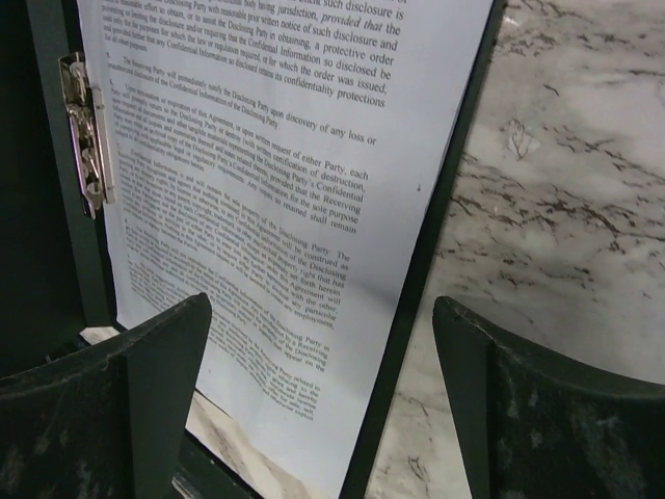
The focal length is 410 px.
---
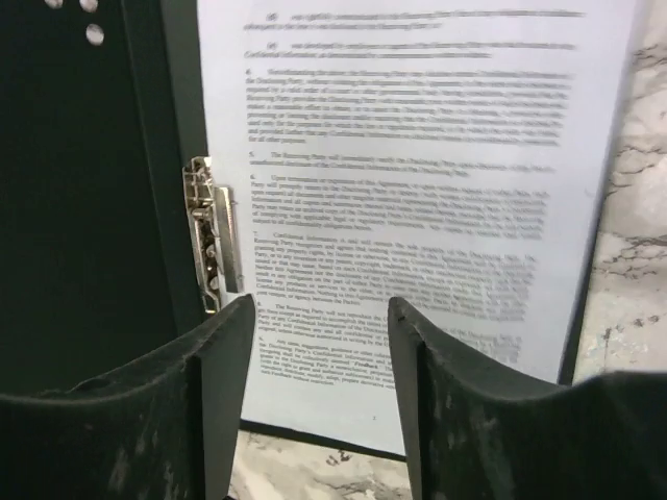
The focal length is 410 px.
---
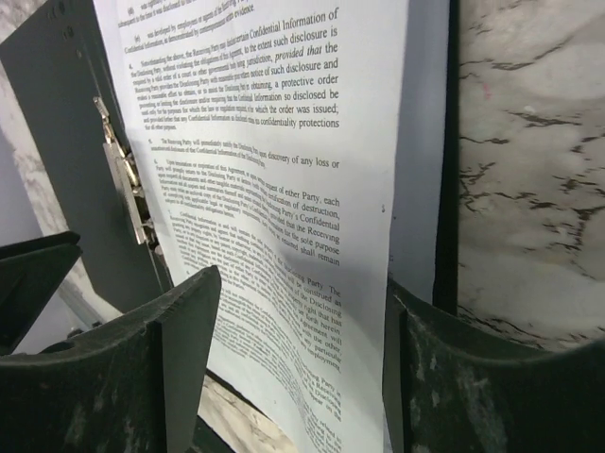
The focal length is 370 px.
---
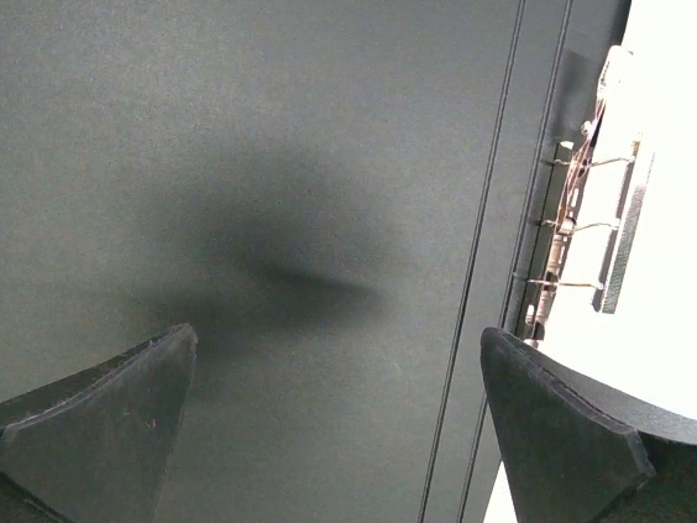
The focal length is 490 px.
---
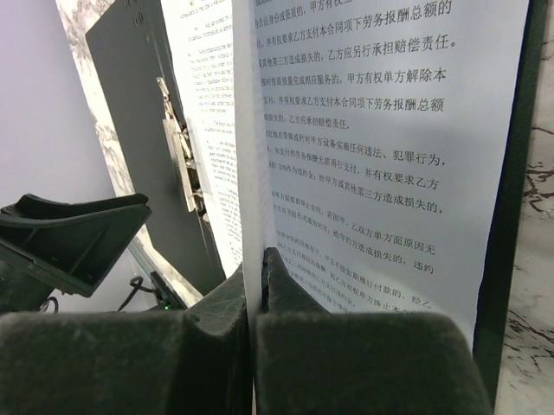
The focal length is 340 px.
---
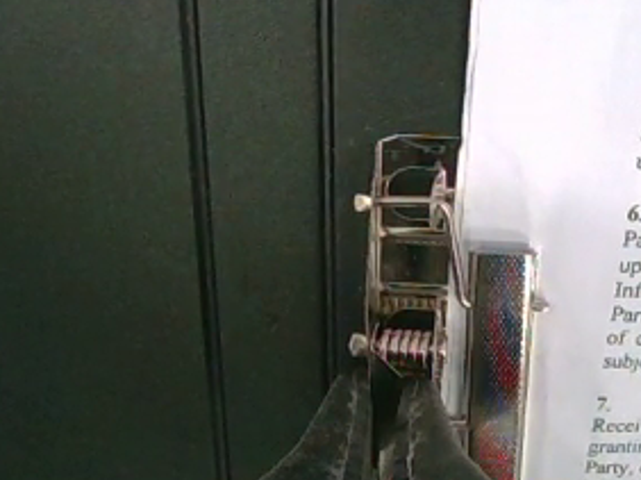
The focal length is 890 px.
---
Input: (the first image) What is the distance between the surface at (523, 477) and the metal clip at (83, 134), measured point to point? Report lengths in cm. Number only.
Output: 28
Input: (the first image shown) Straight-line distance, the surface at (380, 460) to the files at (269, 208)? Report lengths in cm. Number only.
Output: 13
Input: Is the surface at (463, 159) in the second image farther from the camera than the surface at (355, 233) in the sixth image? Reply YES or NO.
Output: YES
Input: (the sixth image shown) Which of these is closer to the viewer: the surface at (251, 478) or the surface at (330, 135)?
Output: surface at (330, 135)
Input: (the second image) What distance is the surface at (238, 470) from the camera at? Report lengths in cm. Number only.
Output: 34
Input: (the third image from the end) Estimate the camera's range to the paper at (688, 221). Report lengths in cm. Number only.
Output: 21
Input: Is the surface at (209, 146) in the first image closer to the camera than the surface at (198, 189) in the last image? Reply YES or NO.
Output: NO
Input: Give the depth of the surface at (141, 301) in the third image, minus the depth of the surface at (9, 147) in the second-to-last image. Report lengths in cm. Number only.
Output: -19
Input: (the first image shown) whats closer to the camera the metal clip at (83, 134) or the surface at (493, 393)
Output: surface at (493, 393)
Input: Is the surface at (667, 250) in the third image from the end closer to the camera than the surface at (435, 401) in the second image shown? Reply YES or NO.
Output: NO
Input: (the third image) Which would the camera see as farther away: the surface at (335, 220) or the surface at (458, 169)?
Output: surface at (335, 220)
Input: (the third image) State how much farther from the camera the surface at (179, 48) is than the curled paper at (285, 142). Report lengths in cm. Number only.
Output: 3
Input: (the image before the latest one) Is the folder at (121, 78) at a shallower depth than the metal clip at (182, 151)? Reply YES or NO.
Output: NO
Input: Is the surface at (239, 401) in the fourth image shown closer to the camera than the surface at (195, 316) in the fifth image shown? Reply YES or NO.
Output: NO
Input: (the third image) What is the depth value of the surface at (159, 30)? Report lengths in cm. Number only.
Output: 19
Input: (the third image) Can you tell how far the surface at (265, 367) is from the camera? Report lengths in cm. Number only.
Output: 24
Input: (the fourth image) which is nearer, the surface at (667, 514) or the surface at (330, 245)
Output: surface at (667, 514)
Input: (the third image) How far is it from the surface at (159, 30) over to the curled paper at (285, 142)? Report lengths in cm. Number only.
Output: 10
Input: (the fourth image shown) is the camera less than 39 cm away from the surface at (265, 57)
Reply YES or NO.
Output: YES
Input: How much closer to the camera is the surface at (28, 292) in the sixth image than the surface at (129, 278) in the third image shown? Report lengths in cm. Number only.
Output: 21
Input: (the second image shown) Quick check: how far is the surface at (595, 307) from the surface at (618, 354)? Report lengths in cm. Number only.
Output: 3
